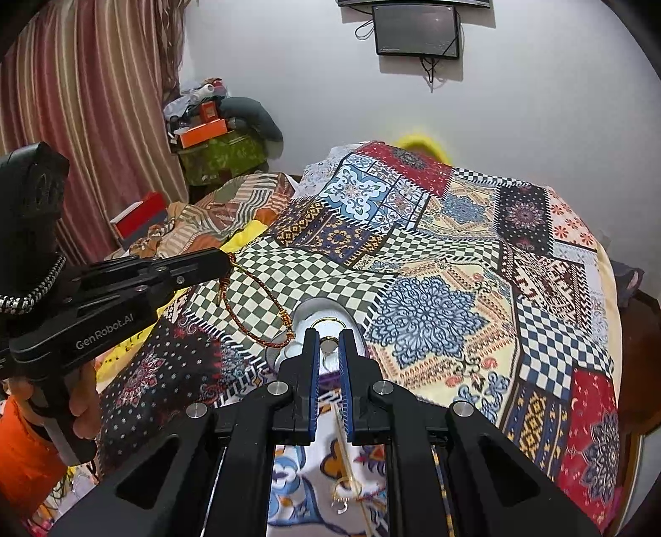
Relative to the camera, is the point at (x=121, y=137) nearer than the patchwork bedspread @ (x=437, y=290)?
No
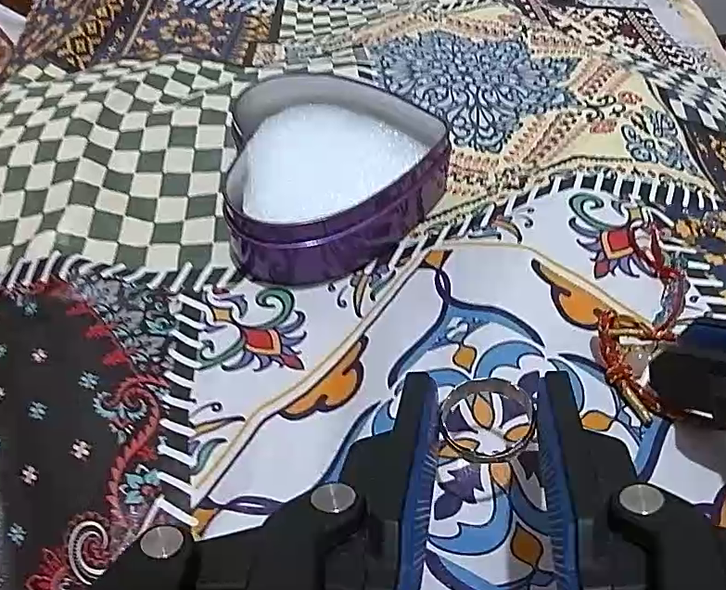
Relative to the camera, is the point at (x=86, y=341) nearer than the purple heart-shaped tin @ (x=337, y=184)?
Yes
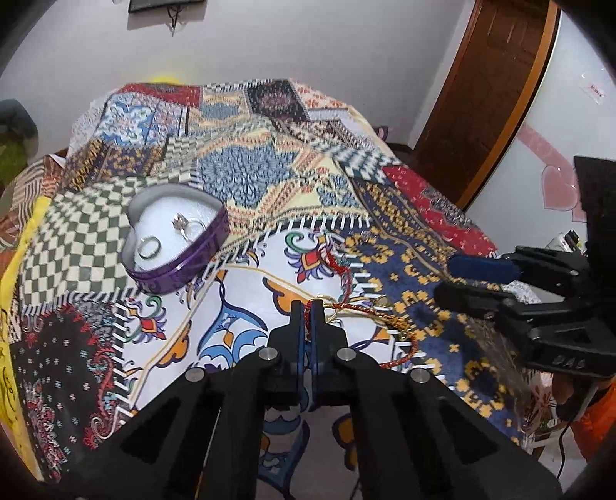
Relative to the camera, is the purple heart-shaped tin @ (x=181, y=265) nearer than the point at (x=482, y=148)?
Yes
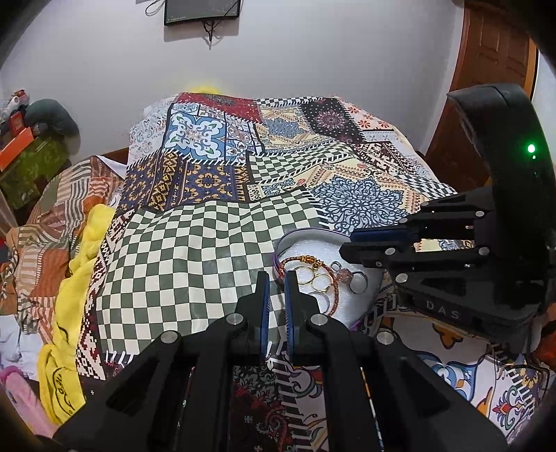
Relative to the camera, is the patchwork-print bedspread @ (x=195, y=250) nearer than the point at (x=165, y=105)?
Yes
